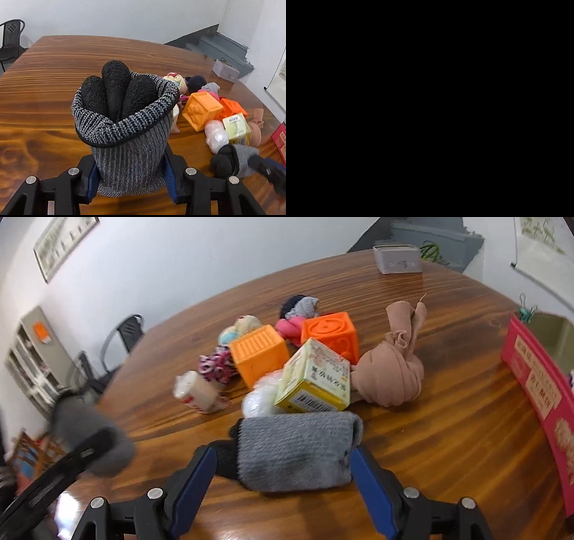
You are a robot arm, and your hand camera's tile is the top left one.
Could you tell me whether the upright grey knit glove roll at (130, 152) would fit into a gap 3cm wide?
nope
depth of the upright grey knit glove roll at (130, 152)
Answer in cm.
7.1cm
